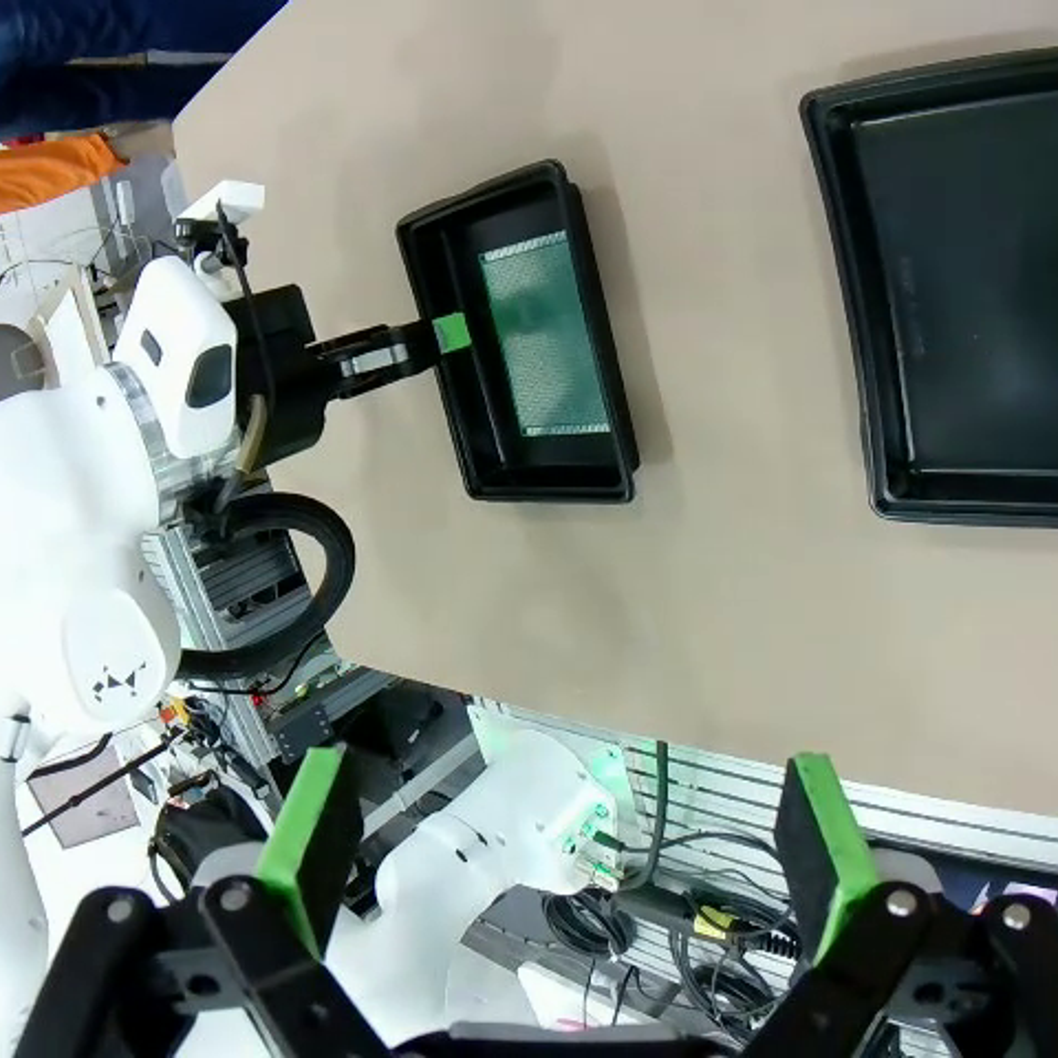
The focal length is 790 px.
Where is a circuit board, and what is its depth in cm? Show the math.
Position in the image: (547, 331)
Opposite edges: (522, 244), (566, 435)
Apparent span = sqrt((566 - 522)^2 + (435 - 244)^2) = 196 px
Real span: about 12.0 cm
Depth = focal length * real span / apparent span = 790 * 12.0 / 196 = 48.4 cm
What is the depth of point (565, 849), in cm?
80.8
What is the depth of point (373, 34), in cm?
43.7
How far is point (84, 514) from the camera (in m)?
0.305
